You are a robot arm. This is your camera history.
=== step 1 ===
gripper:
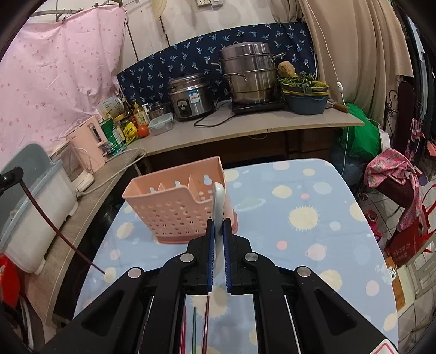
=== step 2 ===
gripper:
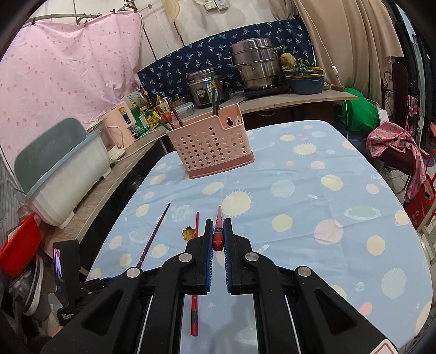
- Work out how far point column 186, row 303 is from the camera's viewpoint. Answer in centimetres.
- 19.6cm
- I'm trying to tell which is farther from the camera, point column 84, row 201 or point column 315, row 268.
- point column 84, row 201
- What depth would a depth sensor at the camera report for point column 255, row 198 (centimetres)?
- 32.1cm
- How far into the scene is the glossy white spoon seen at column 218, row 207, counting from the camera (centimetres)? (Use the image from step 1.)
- 10.6cm
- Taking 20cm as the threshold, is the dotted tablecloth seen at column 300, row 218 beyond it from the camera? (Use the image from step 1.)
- yep
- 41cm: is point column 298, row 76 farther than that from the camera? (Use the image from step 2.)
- yep
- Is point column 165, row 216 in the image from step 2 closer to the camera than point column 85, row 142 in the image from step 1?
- yep
